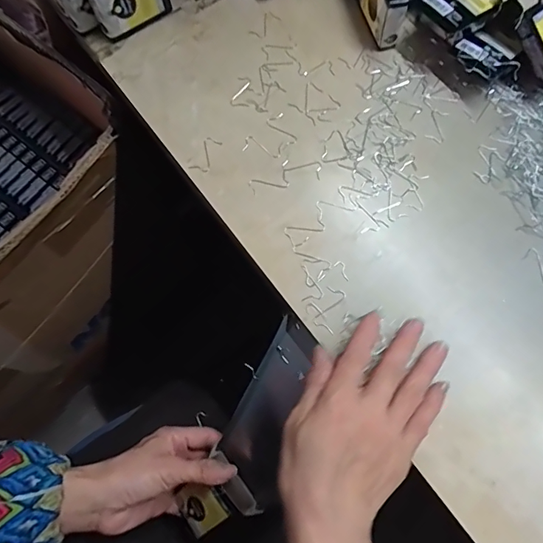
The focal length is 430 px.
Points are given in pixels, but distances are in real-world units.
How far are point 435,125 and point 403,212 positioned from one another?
9.8 cm

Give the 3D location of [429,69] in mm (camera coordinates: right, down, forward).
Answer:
(159, -202, 419)

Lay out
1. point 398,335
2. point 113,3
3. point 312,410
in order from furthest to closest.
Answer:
point 113,3
point 398,335
point 312,410

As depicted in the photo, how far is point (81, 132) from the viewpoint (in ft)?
1.93

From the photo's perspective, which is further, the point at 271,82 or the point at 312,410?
the point at 271,82

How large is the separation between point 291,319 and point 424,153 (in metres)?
0.20

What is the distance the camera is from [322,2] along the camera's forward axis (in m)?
0.45

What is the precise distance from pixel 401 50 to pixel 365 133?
0.11 meters

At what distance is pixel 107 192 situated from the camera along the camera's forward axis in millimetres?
502

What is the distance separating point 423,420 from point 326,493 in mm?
93

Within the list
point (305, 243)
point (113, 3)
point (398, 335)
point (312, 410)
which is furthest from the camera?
point (113, 3)

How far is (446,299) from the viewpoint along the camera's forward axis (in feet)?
1.14

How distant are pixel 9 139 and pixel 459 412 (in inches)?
25.28

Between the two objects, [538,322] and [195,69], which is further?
[195,69]

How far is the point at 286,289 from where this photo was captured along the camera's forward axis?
357 mm

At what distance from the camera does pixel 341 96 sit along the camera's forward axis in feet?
1.35

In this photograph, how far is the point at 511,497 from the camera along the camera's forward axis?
306 mm

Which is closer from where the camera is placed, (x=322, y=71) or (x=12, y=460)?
(x=12, y=460)

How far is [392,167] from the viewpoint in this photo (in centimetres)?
38.6

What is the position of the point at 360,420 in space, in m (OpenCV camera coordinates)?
(0.060, 0.099, 0.289)

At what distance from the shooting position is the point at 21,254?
43.5 cm

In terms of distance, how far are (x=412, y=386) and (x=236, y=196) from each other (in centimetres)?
21.3

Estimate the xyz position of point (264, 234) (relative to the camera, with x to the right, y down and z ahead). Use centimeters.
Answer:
(-0.5, -3.2, 36.8)
